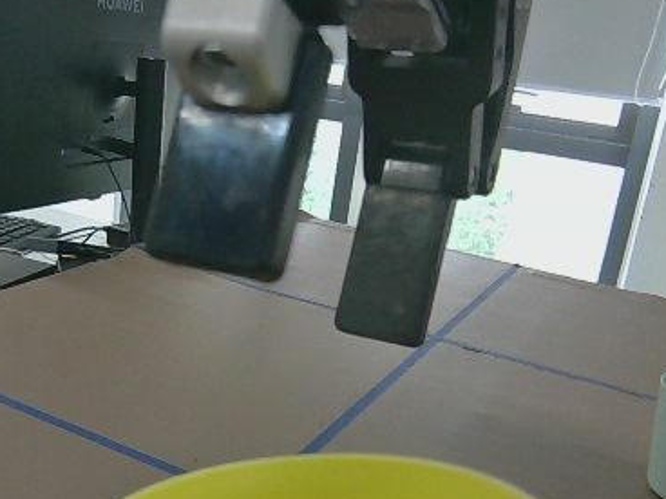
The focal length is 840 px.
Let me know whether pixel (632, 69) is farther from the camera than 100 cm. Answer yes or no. yes
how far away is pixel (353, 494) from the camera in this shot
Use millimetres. about 152 mm
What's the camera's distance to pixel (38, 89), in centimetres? about 100.1 cm
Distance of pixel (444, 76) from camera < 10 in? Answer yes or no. yes
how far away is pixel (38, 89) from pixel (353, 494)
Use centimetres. about 95.4 cm
